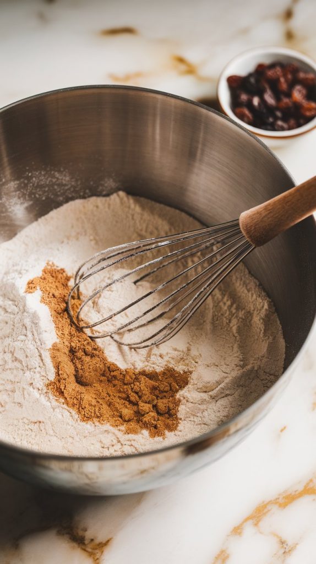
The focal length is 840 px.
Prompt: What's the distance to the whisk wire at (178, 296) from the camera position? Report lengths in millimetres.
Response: 586mm

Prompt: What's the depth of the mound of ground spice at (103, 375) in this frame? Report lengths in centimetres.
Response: 53.0cm

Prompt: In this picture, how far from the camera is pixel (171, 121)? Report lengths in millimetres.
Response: 586mm

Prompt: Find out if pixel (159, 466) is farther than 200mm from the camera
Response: yes

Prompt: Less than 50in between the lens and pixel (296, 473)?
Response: yes

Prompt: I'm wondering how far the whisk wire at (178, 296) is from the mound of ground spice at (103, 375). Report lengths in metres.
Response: 0.089m

